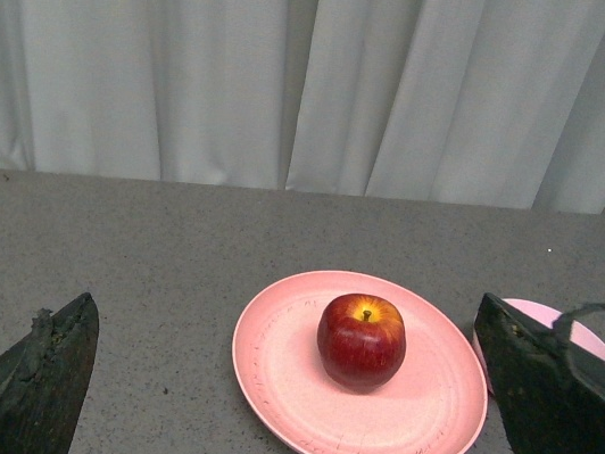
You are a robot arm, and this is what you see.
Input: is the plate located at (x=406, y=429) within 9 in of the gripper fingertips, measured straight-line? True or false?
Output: false
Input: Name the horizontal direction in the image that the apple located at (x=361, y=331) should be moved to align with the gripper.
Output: left
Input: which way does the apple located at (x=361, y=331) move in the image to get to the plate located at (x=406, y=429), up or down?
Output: down
